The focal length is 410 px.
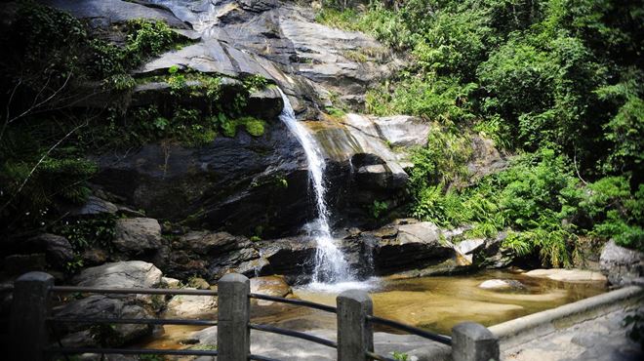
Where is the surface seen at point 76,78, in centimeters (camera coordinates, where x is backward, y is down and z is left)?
(-1045, -257, 619)

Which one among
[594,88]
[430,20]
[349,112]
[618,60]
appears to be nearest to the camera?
[618,60]

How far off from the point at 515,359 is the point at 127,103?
1029 centimetres

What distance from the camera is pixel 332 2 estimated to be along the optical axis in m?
24.5

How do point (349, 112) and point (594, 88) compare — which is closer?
point (594, 88)

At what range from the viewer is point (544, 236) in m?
13.3

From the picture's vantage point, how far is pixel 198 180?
11.0 m

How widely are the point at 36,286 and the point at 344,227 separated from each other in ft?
31.3

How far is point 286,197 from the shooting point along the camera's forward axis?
476 inches

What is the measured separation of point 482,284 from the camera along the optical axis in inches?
448

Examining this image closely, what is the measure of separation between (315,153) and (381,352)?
8032mm

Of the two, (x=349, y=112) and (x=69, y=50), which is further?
(x=349, y=112)

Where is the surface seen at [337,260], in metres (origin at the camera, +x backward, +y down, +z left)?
(-12.10, 2.35, -0.44)

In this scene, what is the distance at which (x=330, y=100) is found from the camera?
17.5m

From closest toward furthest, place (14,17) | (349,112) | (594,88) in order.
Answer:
(14,17) → (594,88) → (349,112)

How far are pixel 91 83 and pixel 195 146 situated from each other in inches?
120

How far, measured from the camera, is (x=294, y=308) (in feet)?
29.3

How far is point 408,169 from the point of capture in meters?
15.2

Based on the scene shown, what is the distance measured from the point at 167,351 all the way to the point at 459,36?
1988 cm

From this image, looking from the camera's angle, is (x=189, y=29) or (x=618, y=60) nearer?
(x=618, y=60)

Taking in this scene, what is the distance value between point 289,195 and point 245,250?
207cm

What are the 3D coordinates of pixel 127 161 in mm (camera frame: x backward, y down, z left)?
(-10500, -482, 4936)

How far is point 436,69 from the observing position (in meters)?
20.5
